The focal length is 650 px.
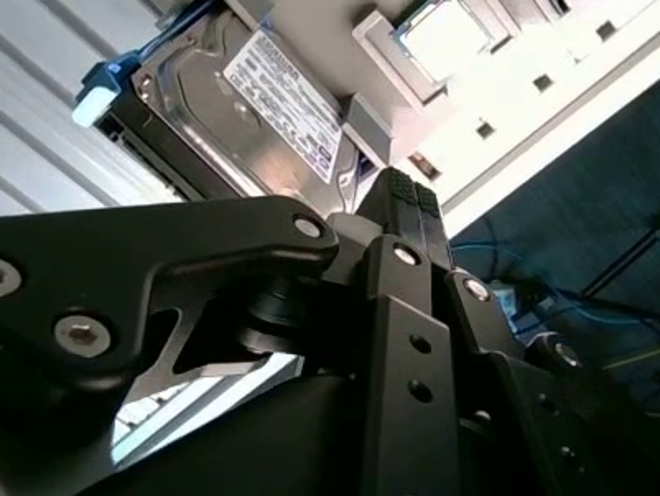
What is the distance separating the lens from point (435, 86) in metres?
0.337

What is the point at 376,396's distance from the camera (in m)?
0.081

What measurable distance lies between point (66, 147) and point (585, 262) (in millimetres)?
1159

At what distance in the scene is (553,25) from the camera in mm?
322

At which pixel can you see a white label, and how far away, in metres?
[287,102], 0.292 metres

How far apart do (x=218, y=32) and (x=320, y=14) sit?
74mm

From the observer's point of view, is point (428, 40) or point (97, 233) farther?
point (428, 40)

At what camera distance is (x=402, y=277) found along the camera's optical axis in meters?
0.116

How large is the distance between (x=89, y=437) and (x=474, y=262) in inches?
52.52

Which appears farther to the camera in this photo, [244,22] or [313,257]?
[244,22]

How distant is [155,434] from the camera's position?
525mm

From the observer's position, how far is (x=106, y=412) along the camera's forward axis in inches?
2.94

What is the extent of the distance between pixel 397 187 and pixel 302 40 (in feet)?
0.680

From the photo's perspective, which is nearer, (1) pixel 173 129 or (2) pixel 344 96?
(1) pixel 173 129

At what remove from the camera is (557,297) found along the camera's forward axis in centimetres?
133.5

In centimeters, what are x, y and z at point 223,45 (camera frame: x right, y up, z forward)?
(-4.4, 8.4, 27.4)

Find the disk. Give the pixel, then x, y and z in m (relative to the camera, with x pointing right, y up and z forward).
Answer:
[226,121], at (-0.037, 0.046, 0.238)

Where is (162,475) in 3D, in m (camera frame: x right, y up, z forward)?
(-0.017, -0.024, 0.068)

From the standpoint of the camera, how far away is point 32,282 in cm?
7.7
